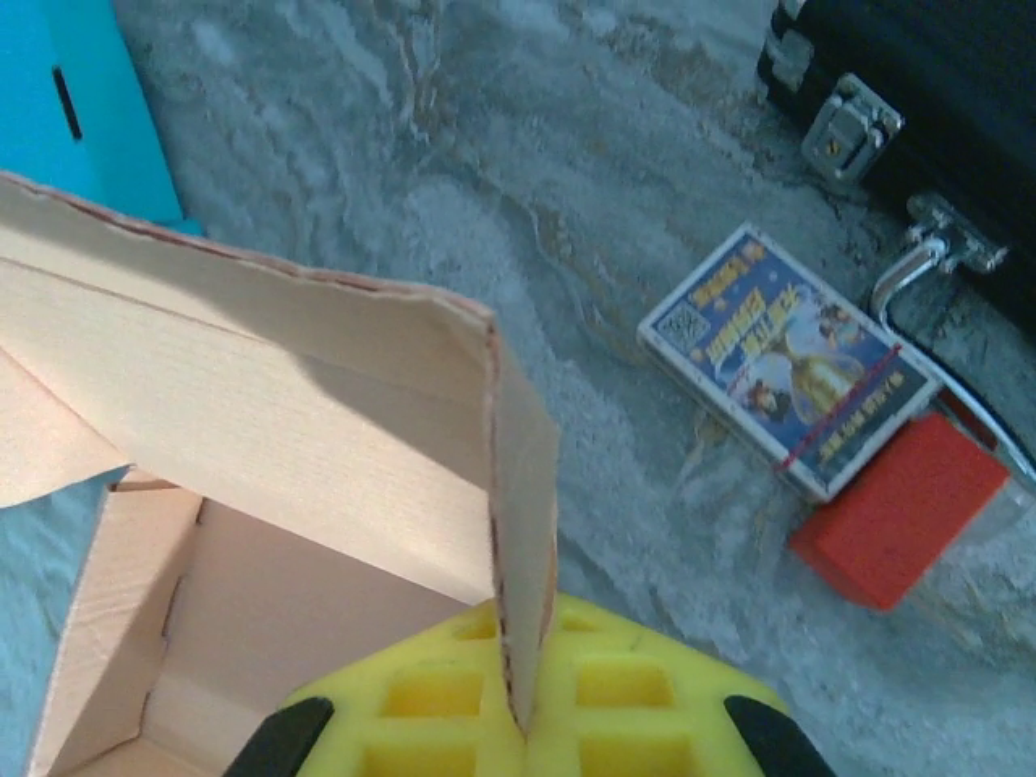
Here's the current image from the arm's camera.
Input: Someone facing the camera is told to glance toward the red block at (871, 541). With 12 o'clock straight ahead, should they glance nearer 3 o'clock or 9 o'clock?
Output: 9 o'clock
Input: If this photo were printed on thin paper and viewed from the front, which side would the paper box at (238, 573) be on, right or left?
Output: left
